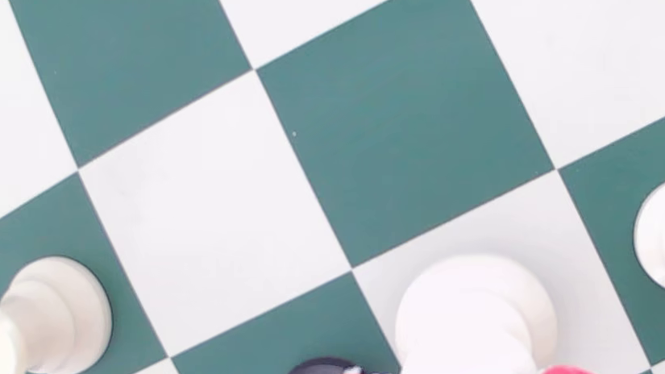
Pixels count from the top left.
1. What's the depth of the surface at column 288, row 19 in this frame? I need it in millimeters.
163 mm
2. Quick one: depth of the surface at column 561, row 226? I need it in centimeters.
15.7 cm
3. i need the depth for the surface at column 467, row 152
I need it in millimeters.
159 mm
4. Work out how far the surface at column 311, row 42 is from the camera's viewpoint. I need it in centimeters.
16.3 cm
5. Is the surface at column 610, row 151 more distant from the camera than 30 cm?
no
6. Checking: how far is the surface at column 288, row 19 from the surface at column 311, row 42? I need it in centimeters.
0.6 cm
